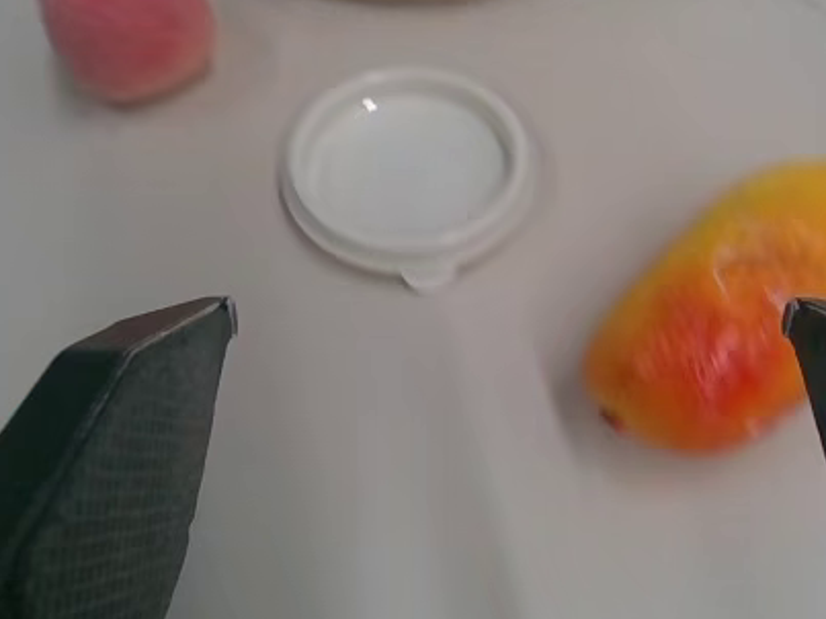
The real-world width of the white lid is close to eight centimetres.
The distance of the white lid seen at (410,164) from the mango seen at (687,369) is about twelve centimetres.
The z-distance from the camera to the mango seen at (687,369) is nineteen centimetres.
